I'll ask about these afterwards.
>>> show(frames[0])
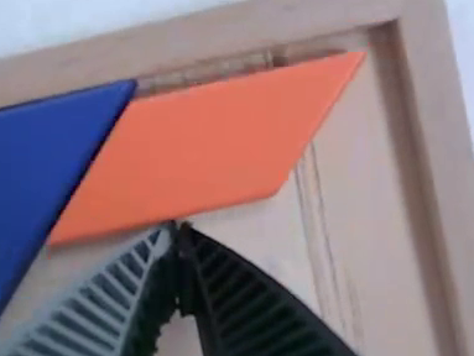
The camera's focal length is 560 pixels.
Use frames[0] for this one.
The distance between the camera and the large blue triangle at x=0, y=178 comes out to 0.119 metres.
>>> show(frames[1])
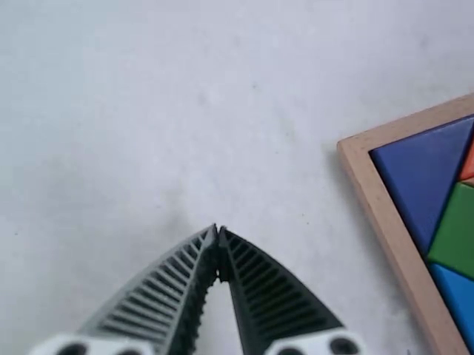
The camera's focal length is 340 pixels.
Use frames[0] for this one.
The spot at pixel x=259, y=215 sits 0.127 metres from the camera.
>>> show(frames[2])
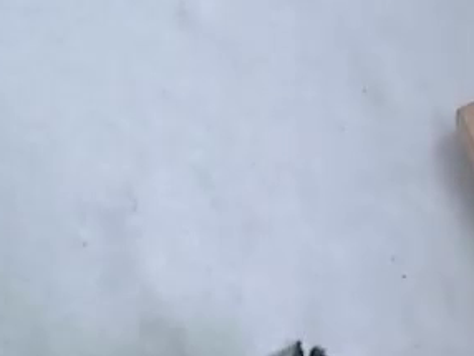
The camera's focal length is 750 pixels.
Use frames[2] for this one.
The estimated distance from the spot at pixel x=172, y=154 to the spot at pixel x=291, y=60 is 0.034 metres.
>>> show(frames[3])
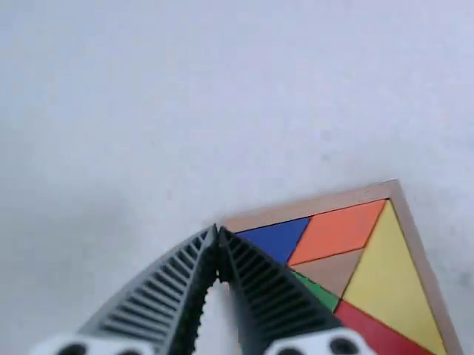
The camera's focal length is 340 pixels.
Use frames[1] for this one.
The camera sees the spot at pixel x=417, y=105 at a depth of 0.151 metres.
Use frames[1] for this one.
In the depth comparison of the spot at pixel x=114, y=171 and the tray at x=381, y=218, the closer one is the tray at x=381, y=218.
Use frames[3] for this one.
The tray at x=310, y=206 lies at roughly 0.196 metres from the camera.
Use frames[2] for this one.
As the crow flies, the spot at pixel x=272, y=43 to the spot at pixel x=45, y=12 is 0.055 metres.
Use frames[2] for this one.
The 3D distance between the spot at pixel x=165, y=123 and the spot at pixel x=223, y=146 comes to 0.015 metres.
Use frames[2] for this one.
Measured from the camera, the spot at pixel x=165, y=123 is 0.174 metres away.
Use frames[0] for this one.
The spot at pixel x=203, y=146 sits 0.119 metres from the camera.
